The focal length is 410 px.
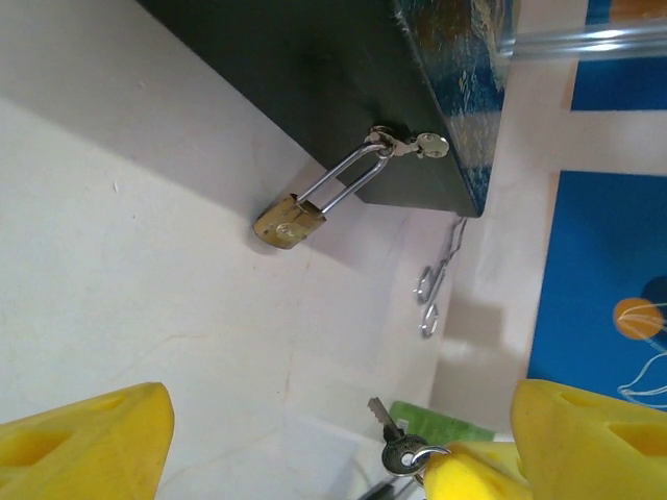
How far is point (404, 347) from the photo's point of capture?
46.3 cm

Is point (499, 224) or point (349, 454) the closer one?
point (349, 454)

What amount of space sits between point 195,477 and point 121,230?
0.123 metres

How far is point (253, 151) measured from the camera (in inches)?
7.62

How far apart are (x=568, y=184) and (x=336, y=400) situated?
584 mm

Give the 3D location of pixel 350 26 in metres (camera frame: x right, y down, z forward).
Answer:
(0.005, -0.064, 0.118)

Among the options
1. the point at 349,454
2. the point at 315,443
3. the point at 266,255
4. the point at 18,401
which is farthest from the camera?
the point at 349,454

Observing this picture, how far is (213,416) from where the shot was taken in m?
0.195

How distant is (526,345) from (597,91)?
0.454 meters

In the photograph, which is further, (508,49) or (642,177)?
(642,177)

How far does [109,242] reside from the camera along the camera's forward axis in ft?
0.448

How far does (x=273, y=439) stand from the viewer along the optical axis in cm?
24.5

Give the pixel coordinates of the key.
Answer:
(396, 449)

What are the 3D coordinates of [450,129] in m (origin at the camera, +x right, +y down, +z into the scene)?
(0.049, -0.051, 0.173)

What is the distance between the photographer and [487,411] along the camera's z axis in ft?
2.152

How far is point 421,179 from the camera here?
0.228 m

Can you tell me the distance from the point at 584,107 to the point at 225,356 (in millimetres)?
762

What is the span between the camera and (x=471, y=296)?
2.319ft
